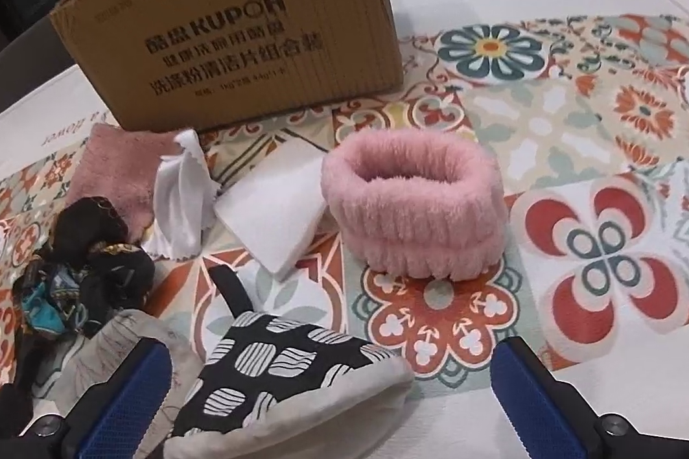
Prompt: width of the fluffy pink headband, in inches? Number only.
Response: 3.1

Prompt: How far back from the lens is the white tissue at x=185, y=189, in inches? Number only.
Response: 9.2

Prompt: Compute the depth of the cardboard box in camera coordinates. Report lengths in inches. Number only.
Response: 8.7

